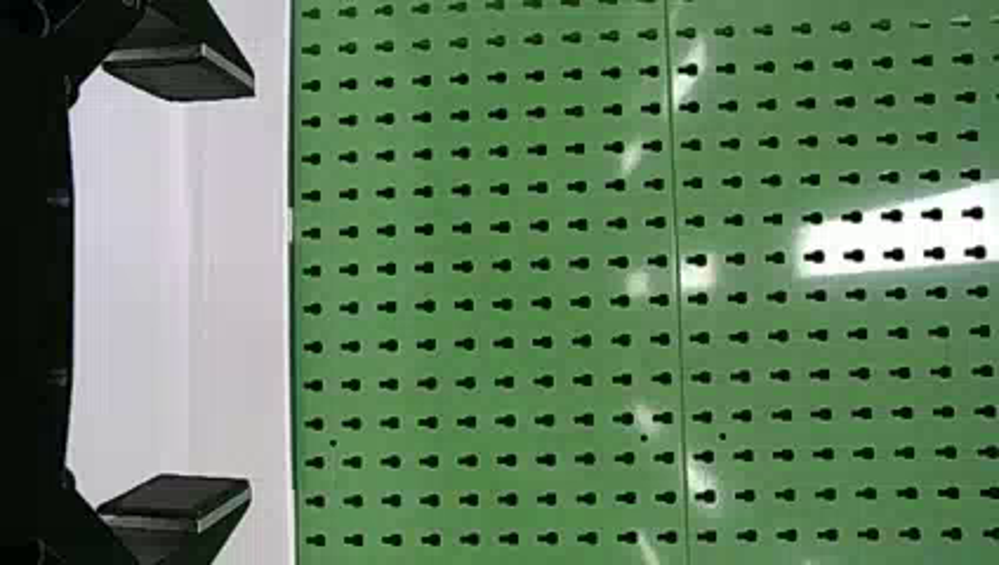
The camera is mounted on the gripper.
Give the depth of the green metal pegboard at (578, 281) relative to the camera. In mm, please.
691 mm.
